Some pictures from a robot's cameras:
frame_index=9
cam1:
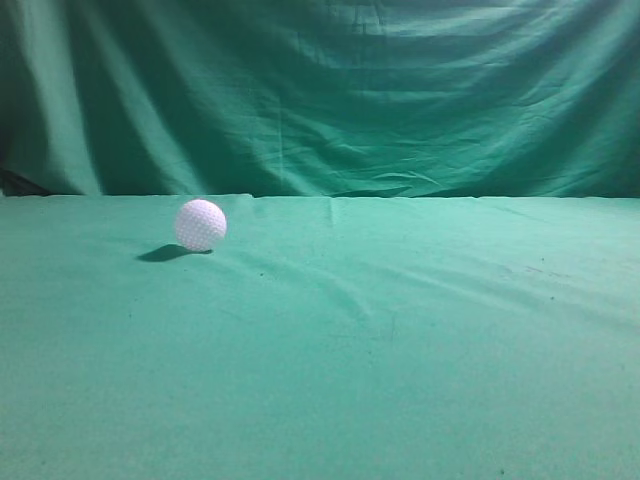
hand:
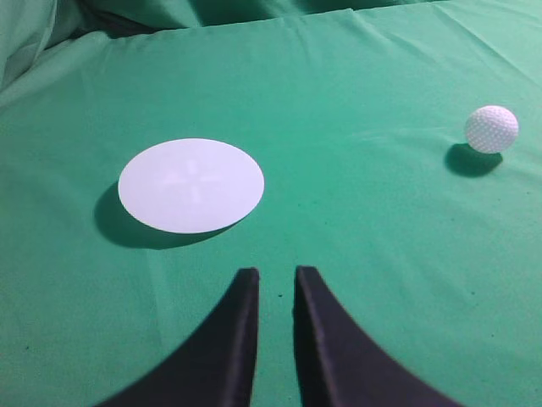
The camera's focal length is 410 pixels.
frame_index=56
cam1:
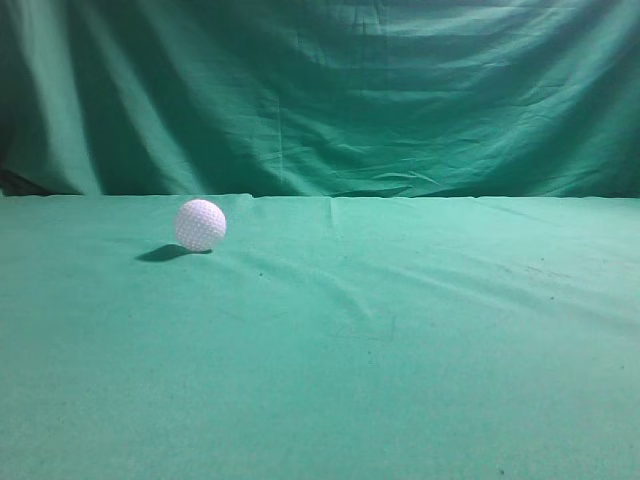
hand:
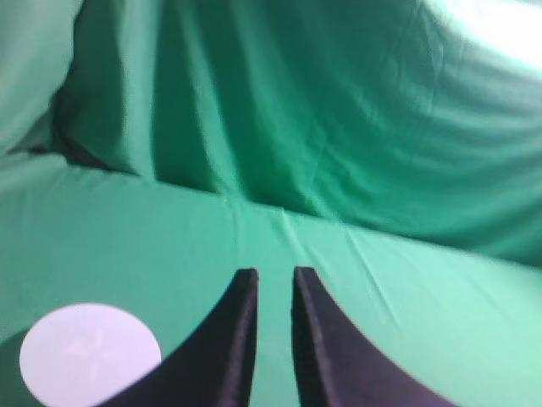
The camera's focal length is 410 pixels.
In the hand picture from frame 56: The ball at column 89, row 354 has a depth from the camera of 34 centimetres.
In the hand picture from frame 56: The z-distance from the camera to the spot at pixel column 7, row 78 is 44 centimetres.
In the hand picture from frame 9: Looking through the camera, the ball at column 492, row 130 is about 32 centimetres away.
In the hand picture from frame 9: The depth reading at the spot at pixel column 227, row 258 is 27 centimetres.
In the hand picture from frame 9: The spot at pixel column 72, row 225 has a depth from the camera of 30 centimetres.
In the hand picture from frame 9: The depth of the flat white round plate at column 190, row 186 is 32 centimetres.
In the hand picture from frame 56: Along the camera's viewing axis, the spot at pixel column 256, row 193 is 69 centimetres out.
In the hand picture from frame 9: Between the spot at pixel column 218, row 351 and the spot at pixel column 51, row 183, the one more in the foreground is the spot at pixel column 218, row 351.
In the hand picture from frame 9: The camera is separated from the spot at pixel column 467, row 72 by 43 centimetres.
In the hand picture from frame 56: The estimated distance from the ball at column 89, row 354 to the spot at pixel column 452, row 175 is 63 centimetres.
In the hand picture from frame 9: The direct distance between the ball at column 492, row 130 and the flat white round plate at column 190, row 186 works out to 24 centimetres.
